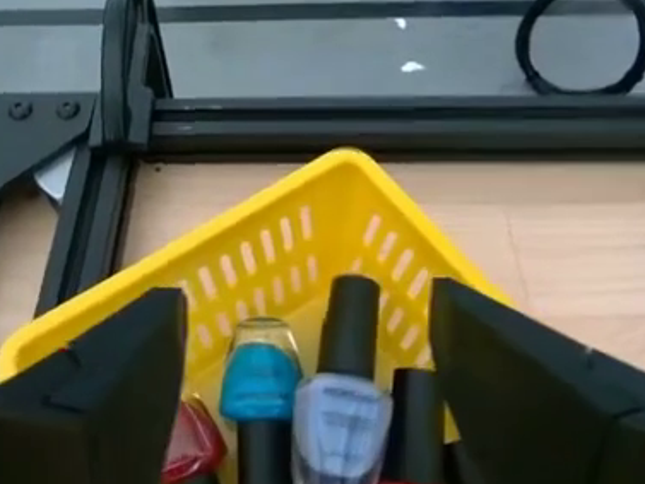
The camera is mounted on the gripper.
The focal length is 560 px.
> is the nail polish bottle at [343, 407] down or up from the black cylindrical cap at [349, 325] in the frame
Down
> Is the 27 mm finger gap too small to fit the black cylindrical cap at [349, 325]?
No
